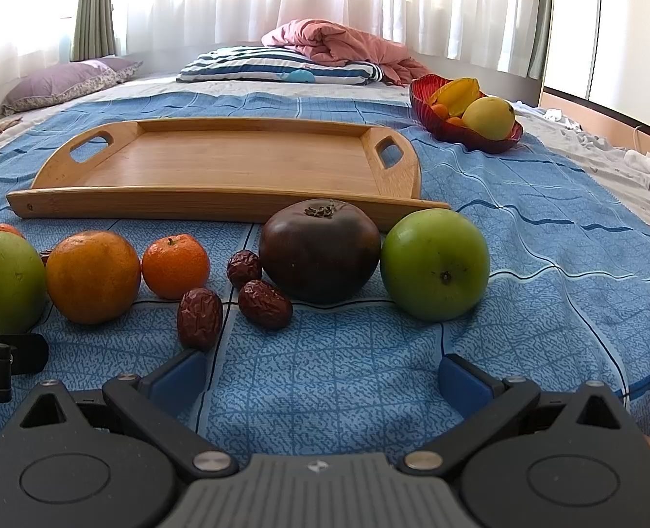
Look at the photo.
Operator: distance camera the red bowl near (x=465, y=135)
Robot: 52 centimeters.
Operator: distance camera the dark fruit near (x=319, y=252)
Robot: 17 centimeters.
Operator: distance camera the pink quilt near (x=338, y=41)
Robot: 107 centimeters.
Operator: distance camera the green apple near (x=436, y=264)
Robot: 16 centimeters.
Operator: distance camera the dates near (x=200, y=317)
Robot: 15 centimeters.
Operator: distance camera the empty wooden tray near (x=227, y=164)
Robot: 34 centimeters.
